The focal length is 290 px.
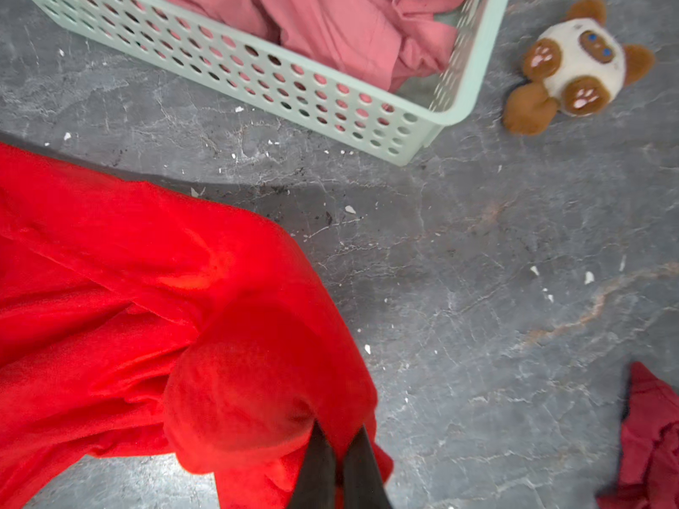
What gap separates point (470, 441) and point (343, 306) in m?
0.139

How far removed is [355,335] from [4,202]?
27.1 cm

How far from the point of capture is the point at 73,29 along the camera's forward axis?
0.758 feet

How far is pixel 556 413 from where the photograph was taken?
22.4 cm

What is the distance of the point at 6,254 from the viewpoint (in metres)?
0.210

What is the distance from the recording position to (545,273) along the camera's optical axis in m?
0.236

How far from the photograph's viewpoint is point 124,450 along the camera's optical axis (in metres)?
0.198

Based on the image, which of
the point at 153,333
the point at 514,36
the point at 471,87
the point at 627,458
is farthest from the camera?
the point at 514,36

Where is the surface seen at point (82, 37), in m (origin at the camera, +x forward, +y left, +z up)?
(0.242, 0.216, 0.171)

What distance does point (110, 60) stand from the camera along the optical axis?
241mm

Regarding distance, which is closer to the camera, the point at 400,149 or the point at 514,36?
the point at 400,149

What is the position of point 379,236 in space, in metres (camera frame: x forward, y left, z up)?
(0.234, -0.033, 0.014)

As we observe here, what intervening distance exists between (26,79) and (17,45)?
31 mm

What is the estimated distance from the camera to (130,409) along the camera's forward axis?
7.69 inches

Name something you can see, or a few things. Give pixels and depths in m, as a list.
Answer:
- basket [304, 88]: 0.191 m

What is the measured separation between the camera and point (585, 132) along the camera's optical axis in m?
0.253

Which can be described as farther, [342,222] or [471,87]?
[342,222]

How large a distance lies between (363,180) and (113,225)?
0.617 feet
